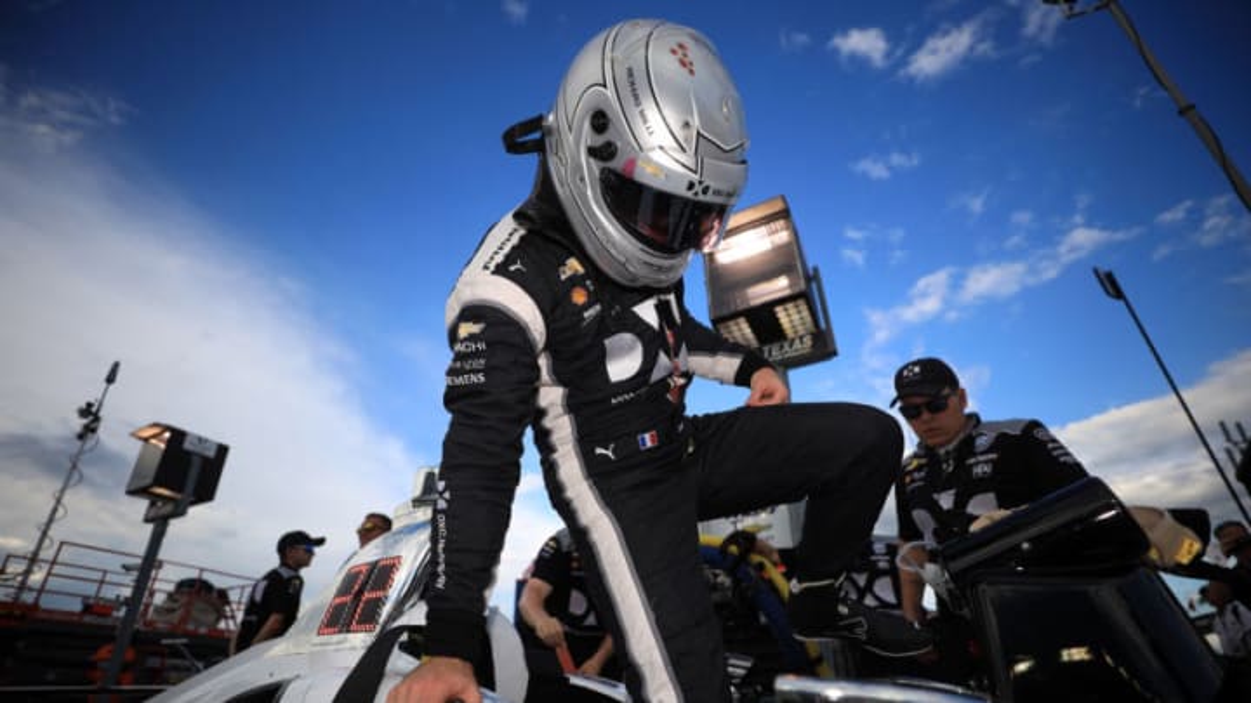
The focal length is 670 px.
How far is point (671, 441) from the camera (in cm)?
82.5
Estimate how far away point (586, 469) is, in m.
0.803
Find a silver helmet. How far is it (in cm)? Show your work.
Pixel: (645, 148)
Opposite edges: (645, 283), (648, 19)
Size in the image = √((648 - 645)² + (283 - 19)²) = 264 px
True size ≈ 33.7 cm
Distance from the camera = focal length × true size / size in the image = 670 × 33.7 / 264 = 85.5 cm
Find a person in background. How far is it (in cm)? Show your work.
Pixel: (961, 483)
Opposite edges: (944, 677), (954, 372)
Size in the image = √((954 - 944)² + (677 - 372)²) = 305 px
True size ≈ 71.3 cm
Distance from the camera = focal length × true size / size in the image = 670 × 71.3 / 305 = 156.6 cm
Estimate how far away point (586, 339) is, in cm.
81.8
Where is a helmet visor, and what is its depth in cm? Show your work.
Pixel: (662, 216)
Opposite edges: (600, 188), (720, 238)
Size in the image = √((720 - 600)² + (238 - 188)²) = 130 px
True size ≈ 16.5 cm
Distance from the camera = focal length × true size / size in the image = 670 × 16.5 / 130 = 85.0 cm
